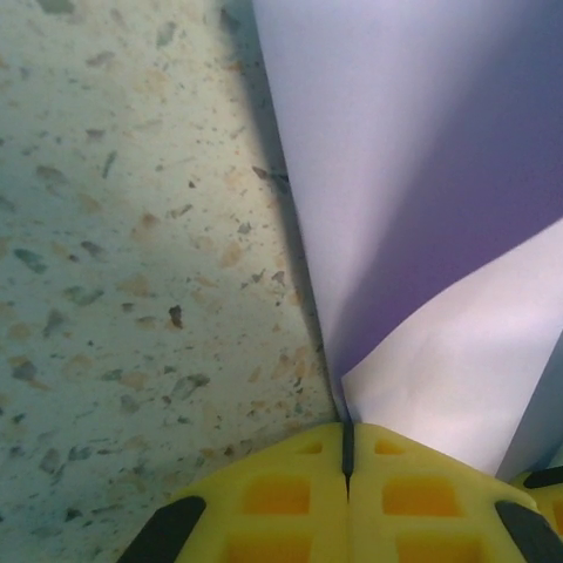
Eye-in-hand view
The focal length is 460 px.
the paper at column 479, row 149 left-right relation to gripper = Right
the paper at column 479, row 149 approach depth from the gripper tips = 3.1 centimetres
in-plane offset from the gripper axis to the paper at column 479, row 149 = Right: 2.7 centimetres, then up: 5.4 centimetres
